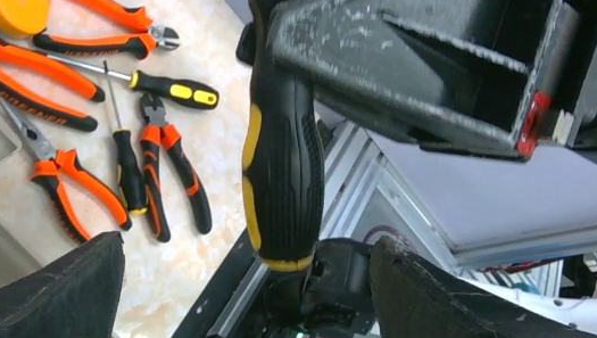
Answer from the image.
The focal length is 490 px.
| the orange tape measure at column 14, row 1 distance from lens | 414 millimeters |
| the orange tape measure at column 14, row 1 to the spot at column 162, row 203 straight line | 226 millimeters |
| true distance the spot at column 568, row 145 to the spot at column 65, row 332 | 151 millimeters |
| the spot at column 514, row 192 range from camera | 717 millimeters |
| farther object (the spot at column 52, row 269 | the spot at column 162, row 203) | The spot at column 162, row 203 |
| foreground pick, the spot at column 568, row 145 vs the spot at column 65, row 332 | The spot at column 65, row 332 |
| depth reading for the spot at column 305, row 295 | 451 millimeters |
